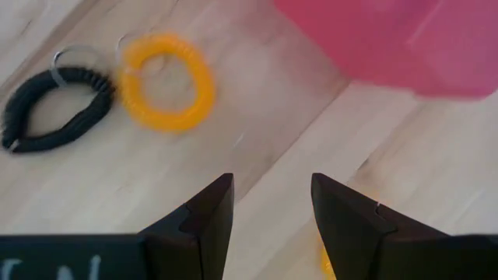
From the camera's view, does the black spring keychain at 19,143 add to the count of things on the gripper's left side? Yes.
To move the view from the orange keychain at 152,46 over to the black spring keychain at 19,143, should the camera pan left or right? Left.
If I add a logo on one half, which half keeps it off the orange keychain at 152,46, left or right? Right.
